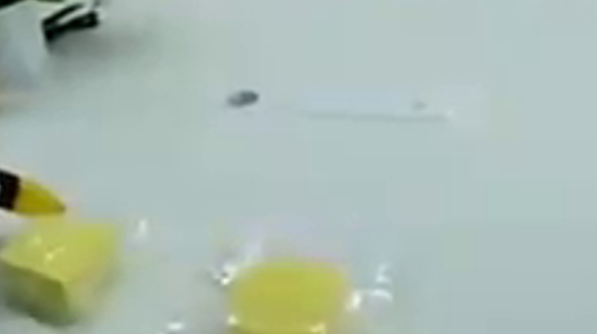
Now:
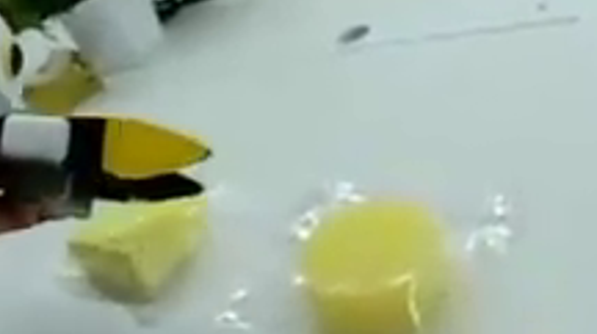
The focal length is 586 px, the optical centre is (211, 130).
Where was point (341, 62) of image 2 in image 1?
[234, 123]
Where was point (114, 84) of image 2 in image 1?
[6, 102]
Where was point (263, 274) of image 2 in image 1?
[183, 309]
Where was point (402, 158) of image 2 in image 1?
[297, 223]
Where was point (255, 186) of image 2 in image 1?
[163, 229]
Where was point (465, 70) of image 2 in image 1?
[350, 151]
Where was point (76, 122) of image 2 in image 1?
moved
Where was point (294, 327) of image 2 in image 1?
out of view
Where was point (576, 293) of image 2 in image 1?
out of view
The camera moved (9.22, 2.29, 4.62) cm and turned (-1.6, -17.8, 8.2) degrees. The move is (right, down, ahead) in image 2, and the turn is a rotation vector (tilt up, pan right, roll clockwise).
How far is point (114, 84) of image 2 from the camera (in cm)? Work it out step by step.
Match in image 1: (6, 102)
Lens distortion: too large to triangulate
Depth ≈ 88.5 cm
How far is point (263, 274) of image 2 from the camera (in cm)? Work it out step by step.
Match in image 1: (183, 309)
Lens distortion: too large to triangulate
Depth ≈ 35.5 cm
